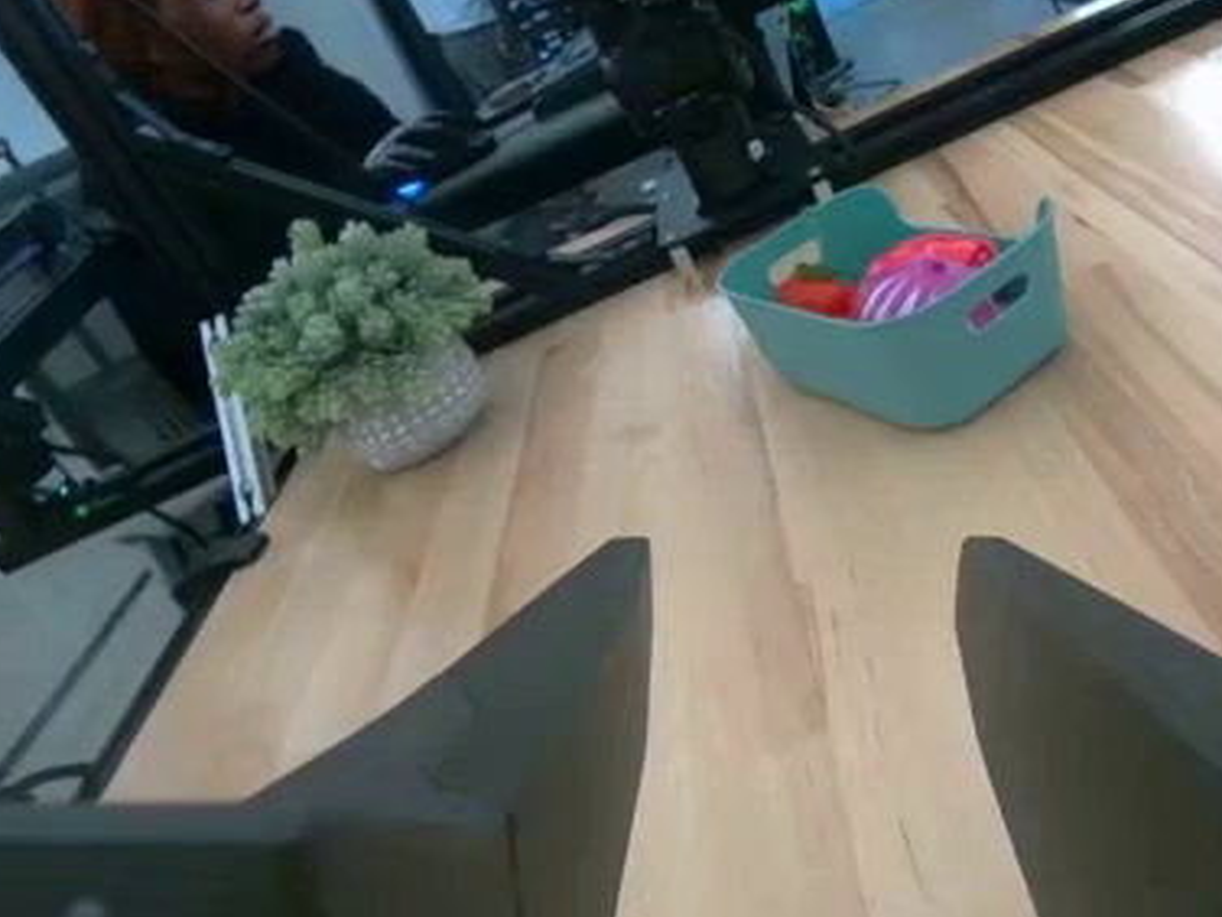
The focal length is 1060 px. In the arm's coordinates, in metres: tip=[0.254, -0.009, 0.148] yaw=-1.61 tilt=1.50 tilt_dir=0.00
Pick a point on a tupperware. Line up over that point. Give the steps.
Tupperware: pixel (908, 333)
Where the gripper would land: below the image
Offset right in the image ≈ 0.016 m
Offset up in the image ≈ 0.274 m
Image right, in the arm's axes = (cos(yaw), sin(yaw)) = (cos(-1.61), sin(-1.61)) = (-0.039, -0.999)
Image up, in the arm's axes = (-sin(yaw), cos(yaw)) = (0.999, -0.039)
Move = offset right × image right + offset up × image up = 0.016 × (-0.039, -0.999) + 0.274 × (0.999, -0.039) = (0.273, -0.027) m
Target = tip + move = (0.254, -0.009) + (0.273, -0.027) = (0.527, -0.036) m
Length of the move = √(0.273² + (-0.027)²) = 0.274 m
Already lined up (within 0.02 m)? 0.274 ≥ 0.02, so no
